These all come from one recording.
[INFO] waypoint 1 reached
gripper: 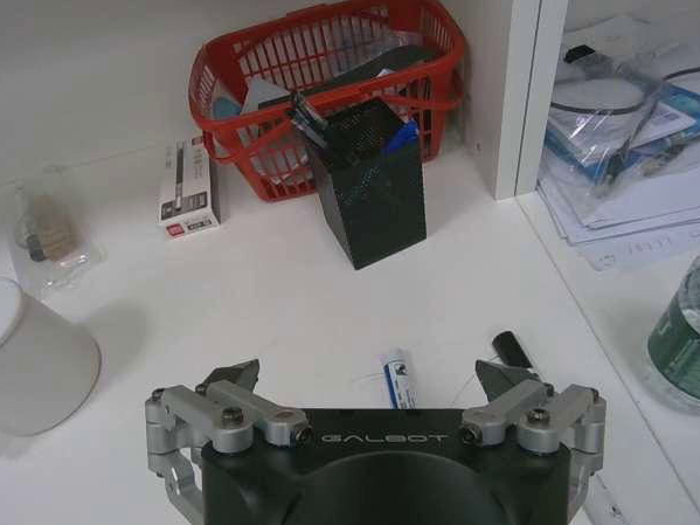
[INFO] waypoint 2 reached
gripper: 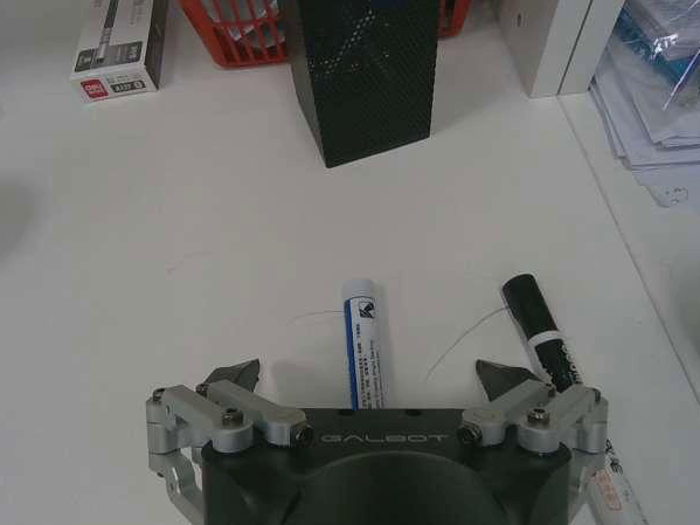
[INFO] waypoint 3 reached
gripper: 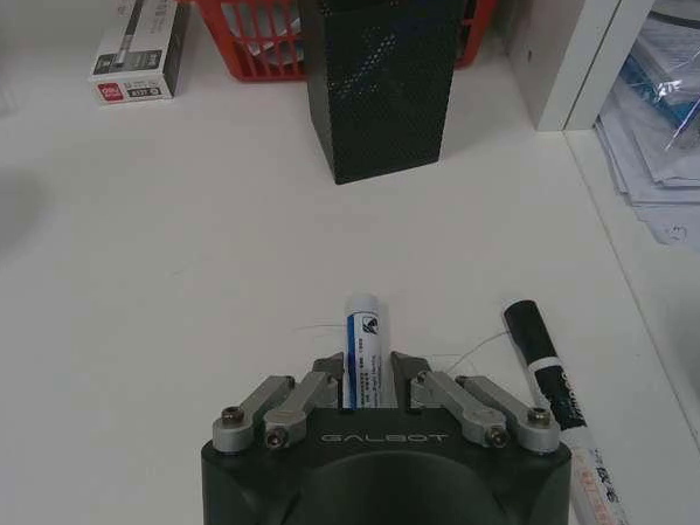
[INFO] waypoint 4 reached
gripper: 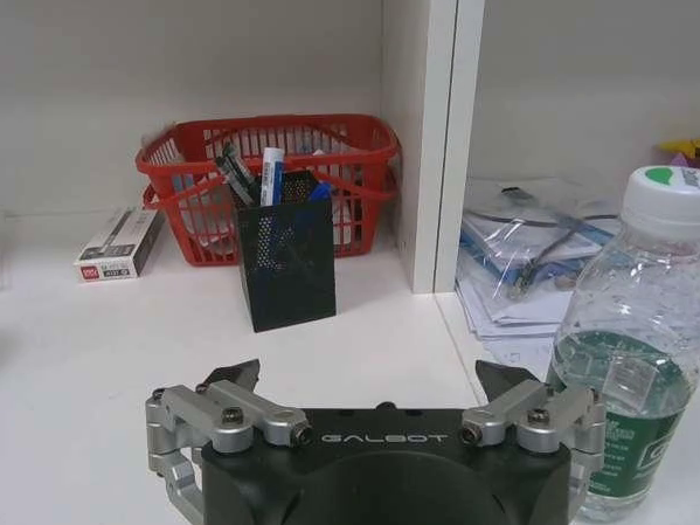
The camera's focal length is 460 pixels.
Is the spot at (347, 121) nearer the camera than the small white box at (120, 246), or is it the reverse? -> The small white box at (120, 246)
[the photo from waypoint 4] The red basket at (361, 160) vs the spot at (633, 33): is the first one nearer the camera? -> Yes
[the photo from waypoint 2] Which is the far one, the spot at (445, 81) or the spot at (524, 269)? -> The spot at (445, 81)
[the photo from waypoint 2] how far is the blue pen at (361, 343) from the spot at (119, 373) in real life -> ~127 millimetres
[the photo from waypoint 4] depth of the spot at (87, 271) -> ~445 millimetres
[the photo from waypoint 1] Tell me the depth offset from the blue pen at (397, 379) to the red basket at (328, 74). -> ~211 millimetres
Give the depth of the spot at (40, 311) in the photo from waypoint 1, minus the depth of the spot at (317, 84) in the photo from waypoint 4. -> -214 millimetres
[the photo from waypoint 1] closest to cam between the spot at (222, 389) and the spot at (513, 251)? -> The spot at (222, 389)
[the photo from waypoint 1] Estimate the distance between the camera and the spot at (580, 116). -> ~393 millimetres
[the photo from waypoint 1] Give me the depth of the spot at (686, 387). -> ~263 millimetres
